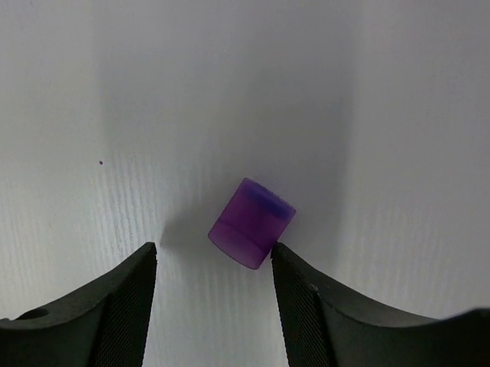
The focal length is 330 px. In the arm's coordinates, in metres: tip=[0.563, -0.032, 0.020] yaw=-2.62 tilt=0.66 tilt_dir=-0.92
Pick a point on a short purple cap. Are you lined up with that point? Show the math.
Short purple cap: pixel (255, 218)
Spot straight below the gripper: (214, 244)
Offset right in the image ≈ 0.019 m
Offset up in the image ≈ 0.017 m
Image right, in the arm's axes = (cos(yaw), sin(yaw)) = (cos(-2.62), sin(-2.62)) = (-0.867, -0.498)
Image up, in the arm's axes = (-sin(yaw), cos(yaw)) = (0.498, -0.867)
Move = offset right × image right + offset up × image up = 0.019 × (-0.867, -0.498) + 0.017 × (0.498, -0.867) = (-0.008, -0.024) m
New position = tip + move = (0.563, -0.032) + (-0.008, -0.024) = (0.555, -0.056) m
Length of the move = √((-0.008)² + (-0.024)²) = 0.025 m
Lined up (within 0.02 m)? 0.025 ≥ 0.02, so no
